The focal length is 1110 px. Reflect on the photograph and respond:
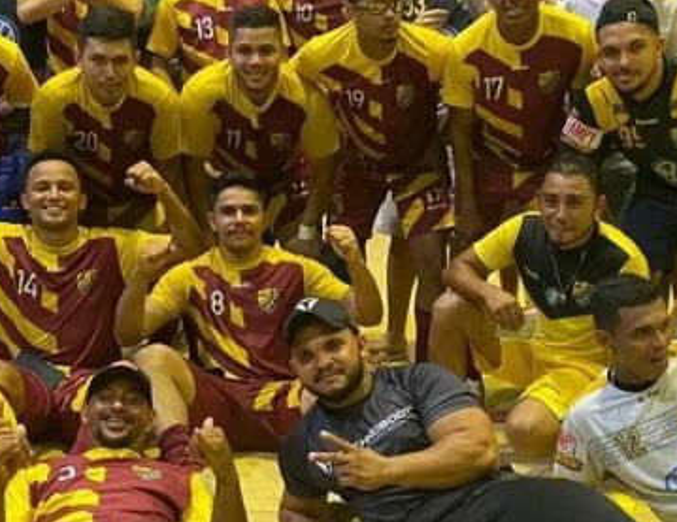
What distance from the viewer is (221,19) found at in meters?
5.92

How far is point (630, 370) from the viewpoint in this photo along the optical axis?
11.9 ft

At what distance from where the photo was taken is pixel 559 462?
378 cm

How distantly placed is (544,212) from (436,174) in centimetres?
121

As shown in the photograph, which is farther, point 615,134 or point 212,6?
point 212,6

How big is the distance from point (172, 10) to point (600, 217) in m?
2.49

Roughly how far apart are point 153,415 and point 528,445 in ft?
4.81

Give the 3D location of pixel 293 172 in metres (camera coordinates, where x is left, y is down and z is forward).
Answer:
(0.23, -0.43, 5.51)

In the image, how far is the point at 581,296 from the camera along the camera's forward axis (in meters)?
4.50

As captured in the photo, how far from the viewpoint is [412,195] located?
18.2ft

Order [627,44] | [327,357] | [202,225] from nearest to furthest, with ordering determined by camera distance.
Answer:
[327,357], [627,44], [202,225]

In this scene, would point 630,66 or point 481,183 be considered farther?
point 481,183

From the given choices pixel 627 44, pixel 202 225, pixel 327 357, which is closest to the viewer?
pixel 327 357

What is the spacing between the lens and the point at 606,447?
12.0 feet

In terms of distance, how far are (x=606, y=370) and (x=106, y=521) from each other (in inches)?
75.7

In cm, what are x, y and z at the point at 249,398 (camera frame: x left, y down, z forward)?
(37, 57, 456)

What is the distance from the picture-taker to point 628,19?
4449mm

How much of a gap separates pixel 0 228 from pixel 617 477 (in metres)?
2.71

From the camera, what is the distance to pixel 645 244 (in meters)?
4.97

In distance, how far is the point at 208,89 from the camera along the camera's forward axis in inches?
203

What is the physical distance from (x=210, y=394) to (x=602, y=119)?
79.0 inches

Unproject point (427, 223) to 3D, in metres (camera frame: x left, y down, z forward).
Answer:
(-0.43, -0.18, 5.52)
